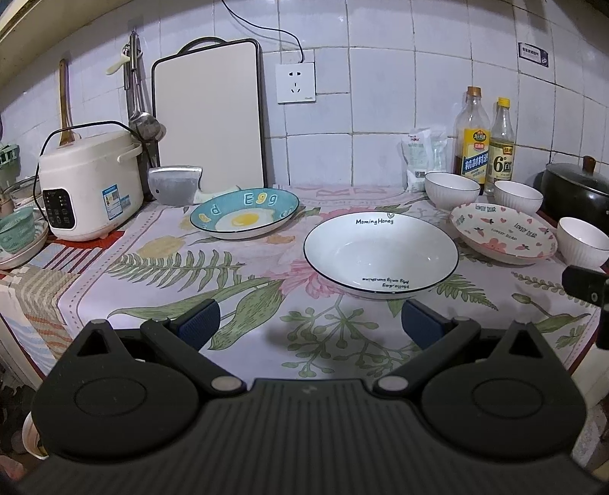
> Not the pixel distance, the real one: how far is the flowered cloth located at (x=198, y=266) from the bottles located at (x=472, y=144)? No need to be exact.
0.59 m
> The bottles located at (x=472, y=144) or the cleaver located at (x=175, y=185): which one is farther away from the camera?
the cleaver
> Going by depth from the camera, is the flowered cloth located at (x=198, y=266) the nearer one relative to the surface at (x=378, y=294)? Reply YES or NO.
NO
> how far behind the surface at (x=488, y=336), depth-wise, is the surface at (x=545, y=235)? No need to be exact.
0.27 m
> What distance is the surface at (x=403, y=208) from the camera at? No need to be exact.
0.52 m
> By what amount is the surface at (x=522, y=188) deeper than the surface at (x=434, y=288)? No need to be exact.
0.17 m
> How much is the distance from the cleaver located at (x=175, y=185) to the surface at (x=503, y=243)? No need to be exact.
0.67 m
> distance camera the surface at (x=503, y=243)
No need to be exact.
0.37 m
